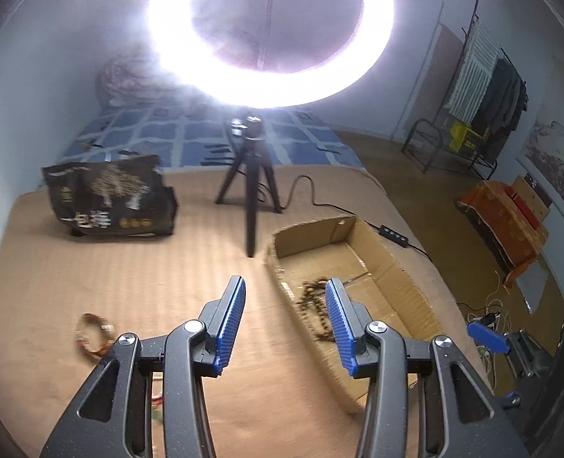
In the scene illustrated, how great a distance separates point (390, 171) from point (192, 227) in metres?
1.416

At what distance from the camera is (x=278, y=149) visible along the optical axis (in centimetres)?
62.0

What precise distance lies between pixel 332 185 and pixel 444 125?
6.864 ft

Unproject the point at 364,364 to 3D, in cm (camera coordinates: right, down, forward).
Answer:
(2.8, 4.7, 6.5)

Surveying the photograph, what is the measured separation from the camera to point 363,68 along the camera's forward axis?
199mm

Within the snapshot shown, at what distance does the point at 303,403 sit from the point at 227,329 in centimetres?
22.0

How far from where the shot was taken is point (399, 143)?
188.3 cm

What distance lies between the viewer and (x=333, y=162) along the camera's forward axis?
628 mm

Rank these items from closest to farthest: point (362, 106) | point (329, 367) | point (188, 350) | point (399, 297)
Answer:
point (188, 350)
point (329, 367)
point (399, 297)
point (362, 106)

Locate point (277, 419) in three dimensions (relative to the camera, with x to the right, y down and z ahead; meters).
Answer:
(-0.005, 0.221, 0.196)

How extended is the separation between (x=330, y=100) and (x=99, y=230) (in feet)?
5.544

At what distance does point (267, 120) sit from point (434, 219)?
1.074 metres

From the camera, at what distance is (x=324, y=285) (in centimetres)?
32.1

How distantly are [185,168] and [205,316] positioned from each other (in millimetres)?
479

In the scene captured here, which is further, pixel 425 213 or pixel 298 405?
pixel 425 213

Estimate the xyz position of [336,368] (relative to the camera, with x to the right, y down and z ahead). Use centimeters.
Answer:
(6.8, 17.7, 24.4)

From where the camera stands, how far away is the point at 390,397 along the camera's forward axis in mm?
46

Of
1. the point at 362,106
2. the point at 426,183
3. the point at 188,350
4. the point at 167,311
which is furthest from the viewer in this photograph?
the point at 362,106

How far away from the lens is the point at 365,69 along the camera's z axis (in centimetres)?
19.9

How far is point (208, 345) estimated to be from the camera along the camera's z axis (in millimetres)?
72

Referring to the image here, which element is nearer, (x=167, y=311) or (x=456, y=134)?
(x=167, y=311)

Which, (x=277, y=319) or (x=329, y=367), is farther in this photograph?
(x=277, y=319)

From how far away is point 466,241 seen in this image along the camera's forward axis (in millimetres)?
1061
